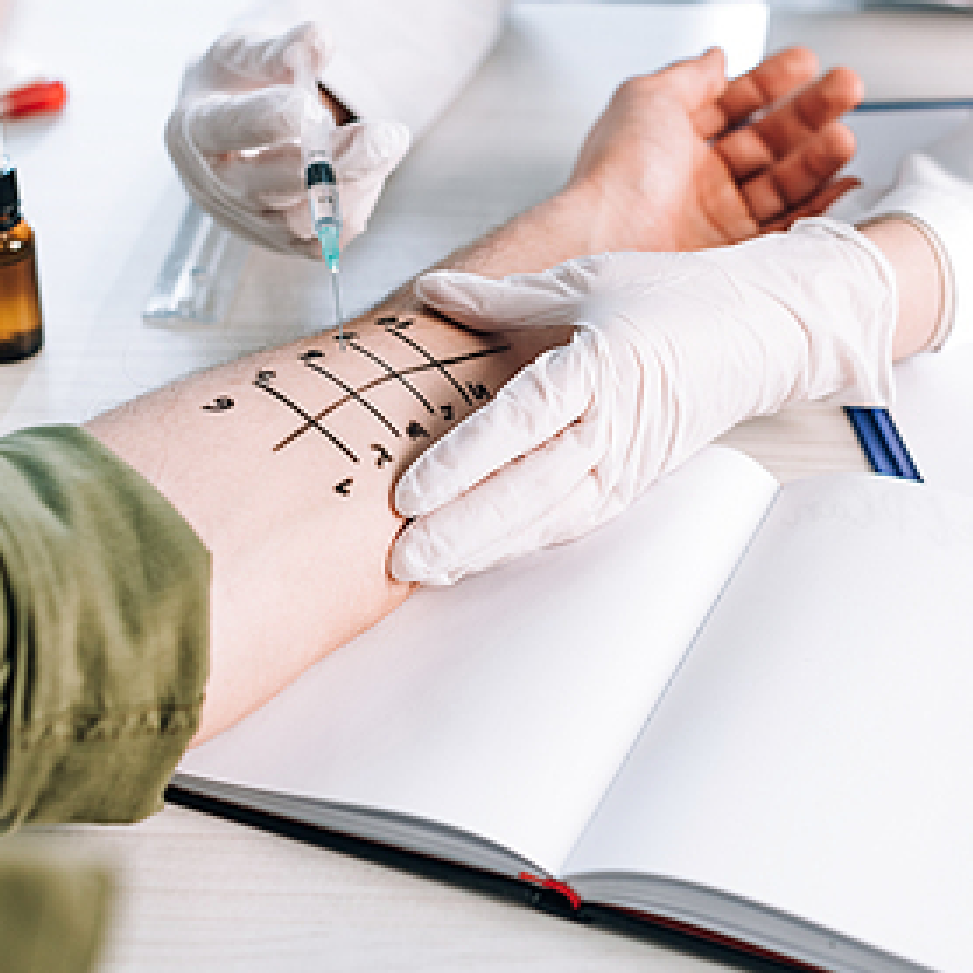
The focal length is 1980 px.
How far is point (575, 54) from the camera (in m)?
0.977
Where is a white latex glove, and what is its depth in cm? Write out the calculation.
Location: (638, 383)
Endpoints: (397, 505), (883, 257)
Size in the image = sqrt((883 - 397)^2 + (505 - 257)^2) = 546 px
Real size: about 18.8 cm
Depth = focal length * real size / size in the image = 1980 * 18.8 / 546 = 68.2 cm
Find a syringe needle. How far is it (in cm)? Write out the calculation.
Location: (323, 187)
Endpoints: (306, 64), (341, 344)
Size in the image = sqrt((341 - 306)^2 + (344 - 64)^2) = 282 px
Real size: about 10.1 cm
Depth = focal length * real size / size in the image = 1980 * 10.1 / 282 = 70.9 cm
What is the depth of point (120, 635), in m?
0.557
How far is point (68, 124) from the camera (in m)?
0.889
